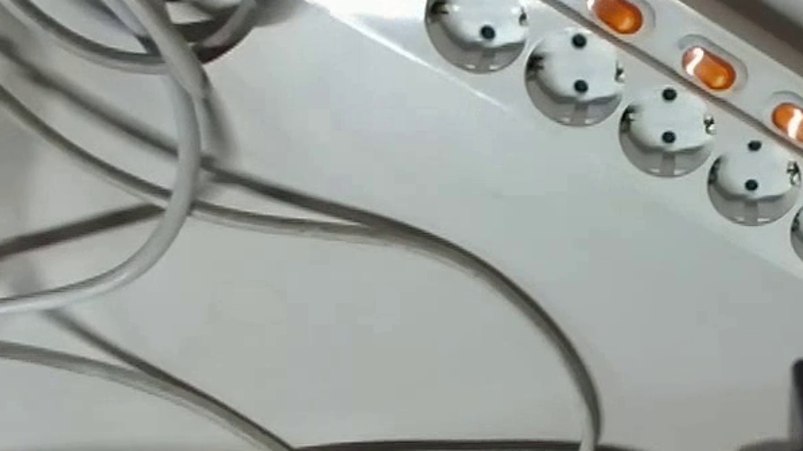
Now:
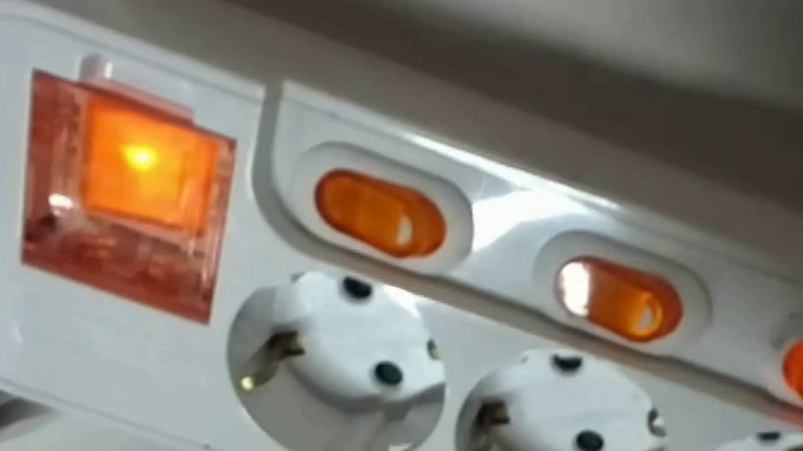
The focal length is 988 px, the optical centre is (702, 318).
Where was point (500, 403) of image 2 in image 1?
[541, 57]
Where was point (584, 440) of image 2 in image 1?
[578, 85]
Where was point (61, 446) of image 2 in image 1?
[277, 46]
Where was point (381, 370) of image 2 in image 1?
[484, 30]
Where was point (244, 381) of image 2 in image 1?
[426, 18]
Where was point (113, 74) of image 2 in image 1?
out of view
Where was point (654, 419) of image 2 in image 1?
[618, 75]
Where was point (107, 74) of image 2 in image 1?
out of view
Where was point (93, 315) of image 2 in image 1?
out of view
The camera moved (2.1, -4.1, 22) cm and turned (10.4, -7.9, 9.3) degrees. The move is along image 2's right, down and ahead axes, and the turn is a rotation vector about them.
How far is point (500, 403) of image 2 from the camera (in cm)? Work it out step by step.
In image 1: (541, 57)
Lens distortion: small
With the camera's turn undone = (541, 57) rotated by (-10.4, 7.9, -9.3) degrees = (657, 261)
Parallax in x = 657 - 500 = 157 px
Pixels from centre = 657 - 702 = -45 px
Depth = (focal length * move right - pixels from centre * move ahead) / parallax = (988 * 2.1 - (-45) * 22) / 157 = (2074.8 - (-990)) / 157 = 3064.8 / 157 = 19.5 cm
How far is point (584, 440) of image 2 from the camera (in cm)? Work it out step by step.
In image 1: (578, 85)
Lens distortion: small
With the camera's turn undone = (578, 85) rotated by (-10.4, 7.9, -9.3) degrees = (696, 281)
Parallax in y = 281 - 440 = -159 px
Pixels from centre = 281 - 318 = -37 px
Depth = (focal length * move down - pixels from centre * move ahead) / parallax = (988 * (-4.1) - (-37) * 22) / (-159) = (-4050.8 - (-814)) / (-159) = -3236.8 / (-159) = 20.4 cm
